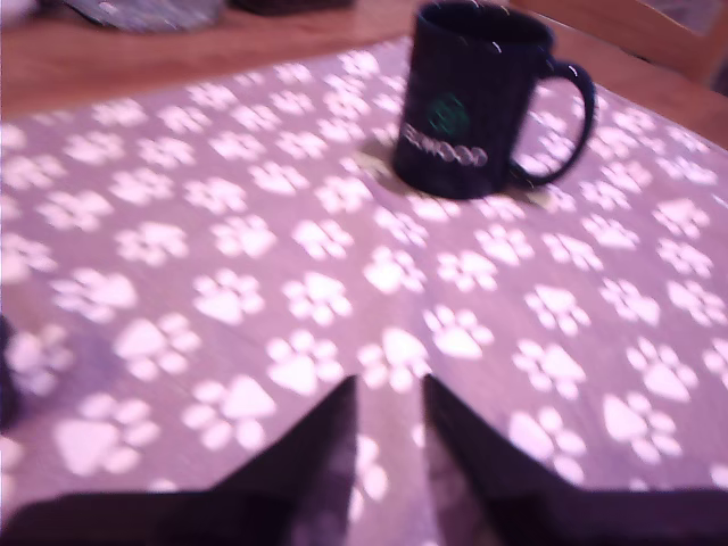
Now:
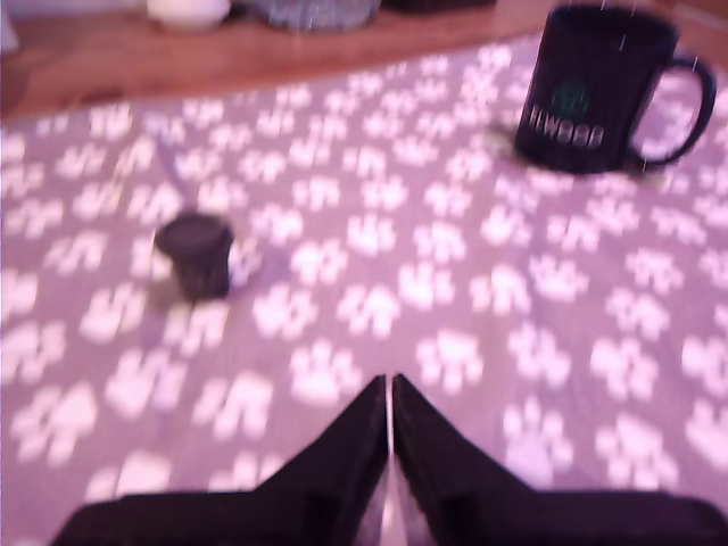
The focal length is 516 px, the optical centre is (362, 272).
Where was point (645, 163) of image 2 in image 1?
[530, 183]
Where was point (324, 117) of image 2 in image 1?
[162, 141]
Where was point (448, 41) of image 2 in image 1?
[308, 46]
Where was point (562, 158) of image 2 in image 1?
[444, 183]
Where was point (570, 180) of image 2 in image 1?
[455, 207]
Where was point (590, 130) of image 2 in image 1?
[469, 151]
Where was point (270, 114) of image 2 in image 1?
[88, 139]
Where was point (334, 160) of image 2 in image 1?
[178, 195]
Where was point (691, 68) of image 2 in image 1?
[570, 76]
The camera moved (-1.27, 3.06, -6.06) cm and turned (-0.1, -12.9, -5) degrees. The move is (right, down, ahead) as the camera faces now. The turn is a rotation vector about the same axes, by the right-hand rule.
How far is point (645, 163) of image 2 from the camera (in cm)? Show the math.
Match in image 1: (530, 183)
Lens distortion: small
With the camera's turn undone = (530, 183) rotated by (0.1, 12.9, 5) degrees = (680, 194)
Parallax in x = 680 − 645 = 35 px
Pixels from centre = 680 − 362 = 318 px
Depth = (focal length × move right − pixels from centre × move ahead) ÷ parallax = (516 × (-1.27) − 318 × (-6.06)) ÷ 35 = (-655.32 − (-1927.08)) ÷ 35 = 1271.76 ÷ 35 = 36.3 cm
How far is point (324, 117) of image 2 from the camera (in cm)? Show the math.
Match in image 1: (162, 141)
Lens distortion: small
With the camera's turn undone = (162, 141) rotated by (0.1, 12.9, 5) degrees = (298, 136)
Parallax in x = 298 − 324 = -26 px
Pixels from centre = 298 − 362 = -64 px
Depth = (focal length × move right − pixels from centre × move ahead) ÷ parallax = (516 × (-1.27) − (-64) × (-6.06)) ÷ (-26) = (-655.32 − 387.84) ÷ (-26) = -1043.16 ÷ (-26) = 40.1 cm
